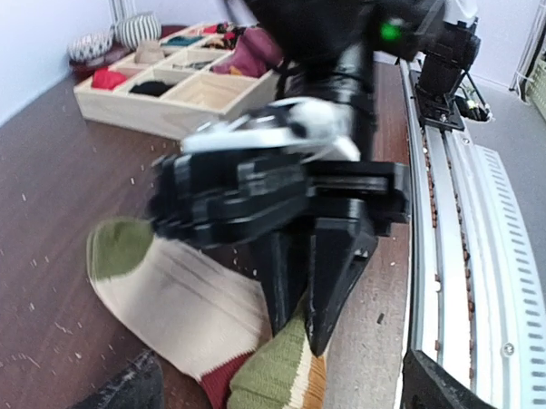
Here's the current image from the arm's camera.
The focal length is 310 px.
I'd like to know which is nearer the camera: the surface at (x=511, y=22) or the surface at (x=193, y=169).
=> surface at (x=193, y=169)
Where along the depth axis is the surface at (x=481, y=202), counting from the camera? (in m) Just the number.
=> 0.270
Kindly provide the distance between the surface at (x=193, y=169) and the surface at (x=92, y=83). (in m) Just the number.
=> 0.424
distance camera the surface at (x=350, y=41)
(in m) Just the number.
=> 0.132
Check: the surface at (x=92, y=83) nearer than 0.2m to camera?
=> no
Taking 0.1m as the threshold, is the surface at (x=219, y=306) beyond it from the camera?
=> yes
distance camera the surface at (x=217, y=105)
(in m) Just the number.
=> 0.351
